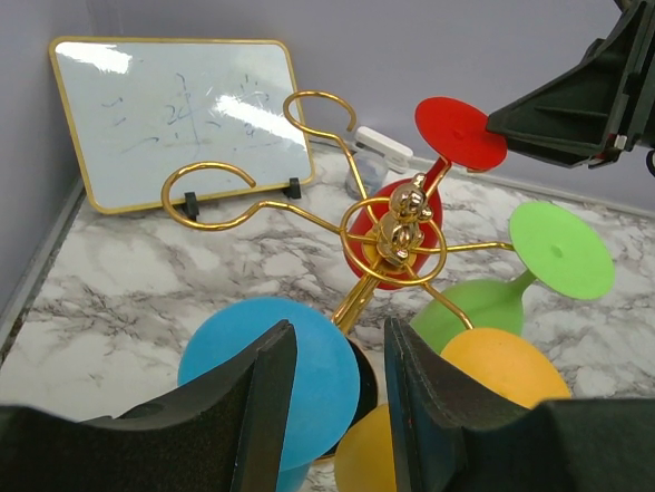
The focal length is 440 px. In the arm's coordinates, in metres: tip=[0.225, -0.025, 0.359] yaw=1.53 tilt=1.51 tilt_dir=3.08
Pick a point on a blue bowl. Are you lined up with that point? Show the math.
Blue bowl: pixel (323, 385)
Where the gripper would land if it went straight down: (313, 379)
Error right in the picture ≈ 0.004 m
Error up in the picture ≈ -0.002 m
Picture right, in the arm's axes = (cos(yaw), sin(yaw)) = (cos(1.53), sin(1.53)) = (0.041, 0.999)
Picture up, in the arm's axes = (-sin(yaw), cos(yaw)) = (-0.999, 0.041)
Move = error right × picture right + error up × picture up = 0.004 × (0.041, 0.999) + (-0.002) × (-0.999, 0.041) = (0.002, 0.004) m
Goal = tip + move = (0.225, -0.025) + (0.002, 0.004) = (0.227, -0.021) m
Distance to move = √(0.002² + 0.004²) = 0.004 m
Lined up (within 0.02 m)? 0.004 < 0.02, so yes
